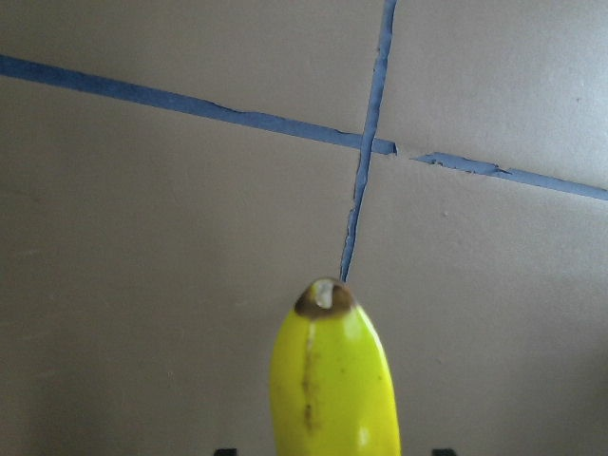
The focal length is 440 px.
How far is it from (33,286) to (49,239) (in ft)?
0.092

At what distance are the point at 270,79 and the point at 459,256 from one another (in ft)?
0.682

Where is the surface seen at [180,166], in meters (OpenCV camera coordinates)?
(-0.075, -0.039, 0.268)

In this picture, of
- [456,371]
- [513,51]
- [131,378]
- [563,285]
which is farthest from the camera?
[563,285]

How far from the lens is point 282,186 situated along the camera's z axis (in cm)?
29.5

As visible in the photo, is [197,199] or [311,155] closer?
[197,199]

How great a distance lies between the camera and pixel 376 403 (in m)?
0.123

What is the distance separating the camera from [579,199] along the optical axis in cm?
40.8

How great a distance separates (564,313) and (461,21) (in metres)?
0.290

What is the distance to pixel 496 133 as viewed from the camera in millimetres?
357

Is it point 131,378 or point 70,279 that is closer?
point 70,279

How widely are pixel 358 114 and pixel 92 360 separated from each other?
23.3 cm

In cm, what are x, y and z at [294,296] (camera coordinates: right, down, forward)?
(-0.7, 4.7, 31.2)

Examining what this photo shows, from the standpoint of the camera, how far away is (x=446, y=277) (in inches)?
14.26

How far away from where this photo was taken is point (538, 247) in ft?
1.304

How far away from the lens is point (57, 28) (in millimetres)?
232

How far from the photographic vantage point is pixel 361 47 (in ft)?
0.982

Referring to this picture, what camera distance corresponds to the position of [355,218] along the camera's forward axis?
32.1 cm

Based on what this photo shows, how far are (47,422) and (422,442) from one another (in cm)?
29.1

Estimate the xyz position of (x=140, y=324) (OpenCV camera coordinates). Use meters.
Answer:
(-0.102, 0.058, 0.275)

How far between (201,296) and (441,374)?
0.221 metres

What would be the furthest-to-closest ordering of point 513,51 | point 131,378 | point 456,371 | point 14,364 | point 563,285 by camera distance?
point 563,285, point 456,371, point 513,51, point 131,378, point 14,364

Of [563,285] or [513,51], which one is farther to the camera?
[563,285]
